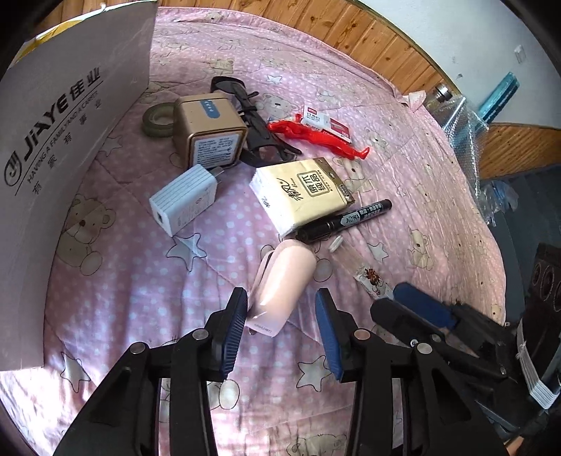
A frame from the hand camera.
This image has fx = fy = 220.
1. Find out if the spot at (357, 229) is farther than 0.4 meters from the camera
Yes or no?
no
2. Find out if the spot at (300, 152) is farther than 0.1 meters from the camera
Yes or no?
yes
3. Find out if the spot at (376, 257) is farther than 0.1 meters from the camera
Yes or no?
yes
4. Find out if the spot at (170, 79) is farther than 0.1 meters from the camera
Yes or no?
yes
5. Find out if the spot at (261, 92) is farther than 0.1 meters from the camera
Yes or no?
yes
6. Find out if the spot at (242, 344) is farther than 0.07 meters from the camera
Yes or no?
yes
